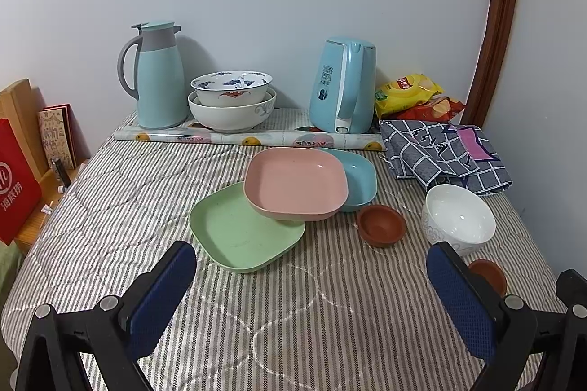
Q: If the pale blue thermos jug @ [160, 94] were slid straight up to the top edge of the photo, would it still be in the left half?
A: Yes
Q: Is the pale blue thermos jug @ [160, 94]'s pixel column index in the image lower than the blue electric kettle @ [342, 94]'s?
A: Yes
